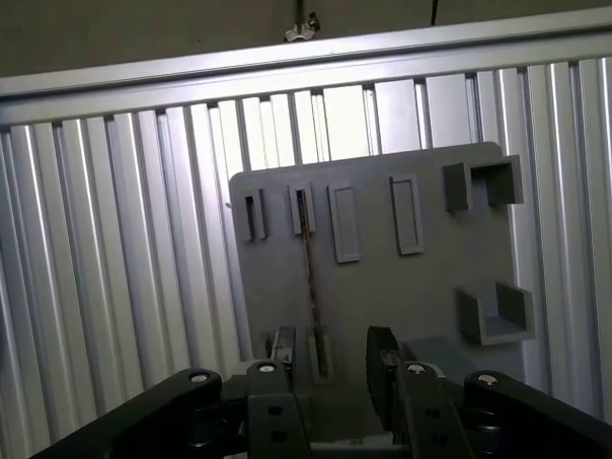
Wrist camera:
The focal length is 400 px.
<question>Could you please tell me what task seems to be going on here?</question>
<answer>A gripper seems to be working at a board with slots and brackets, perhaps to place or remove a thin strip.</answer>
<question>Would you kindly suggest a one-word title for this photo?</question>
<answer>Robotics</answer>
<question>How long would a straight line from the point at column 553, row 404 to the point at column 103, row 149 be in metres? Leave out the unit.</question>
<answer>0.313</answer>
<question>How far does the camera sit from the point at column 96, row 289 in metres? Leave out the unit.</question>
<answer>0.306</answer>
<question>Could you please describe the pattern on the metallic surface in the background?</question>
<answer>It has a repeating pattern of parallel ridges and grooves.</answer>
